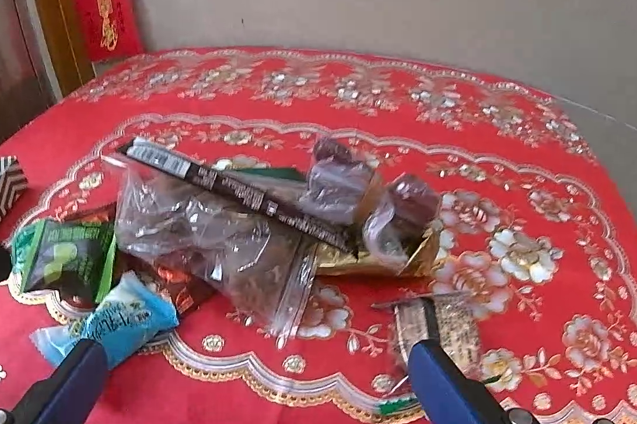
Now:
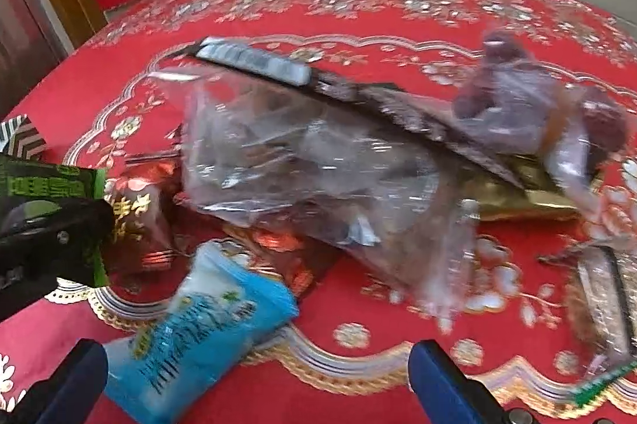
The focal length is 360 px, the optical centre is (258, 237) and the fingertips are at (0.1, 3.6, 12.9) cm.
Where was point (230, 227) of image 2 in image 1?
[142, 262]
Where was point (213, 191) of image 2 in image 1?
[131, 237]
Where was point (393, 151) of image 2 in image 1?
[242, 220]
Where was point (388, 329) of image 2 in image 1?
[239, 342]
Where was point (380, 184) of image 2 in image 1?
[232, 242]
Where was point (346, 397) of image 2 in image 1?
[202, 382]
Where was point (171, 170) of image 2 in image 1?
[108, 220]
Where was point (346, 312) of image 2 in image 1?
[212, 327]
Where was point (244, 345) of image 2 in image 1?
[141, 340]
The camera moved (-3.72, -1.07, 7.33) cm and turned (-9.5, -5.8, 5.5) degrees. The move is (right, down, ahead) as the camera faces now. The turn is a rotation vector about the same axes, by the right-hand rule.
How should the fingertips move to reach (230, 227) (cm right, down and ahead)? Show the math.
Same point in image 1: (142, 262)
Lens distortion: too large to triangulate
Depth by eye ~ 17.1 cm
Right of the camera = (x - centre x) * depth / focal length = (230 - 258) * 17.1 / 360 = -1.3 cm
Down from the camera = (y - centre y) * depth / focal length = (227 - 237) * 17.1 / 360 = -0.5 cm
Offset = (right, down, depth) - fingertips = (-1.3, -0.5, 17.1) - (0.1, 3.6, 12.9) = (-1.4, -4.1, 4.2) cm
Between the fingers? no
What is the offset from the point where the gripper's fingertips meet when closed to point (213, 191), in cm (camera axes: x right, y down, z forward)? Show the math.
Same point in image 1: (131, 237)
Lens distortion: too large to triangulate
Depth by eye ~ 12.7 cm
Right of the camera = (x - centre x) * depth / focal length = (213 - 258) * 12.7 / 360 = -1.6 cm
Down from the camera = (y - centre y) * depth / focal length = (191 - 237) * 12.7 / 360 = -1.6 cm
Offset = (right, down, depth) - fingertips = (-1.6, -1.6, 12.7) - (0.1, 3.6, 12.9) = (-1.7, -5.2, -0.2) cm
Between the fingers? no
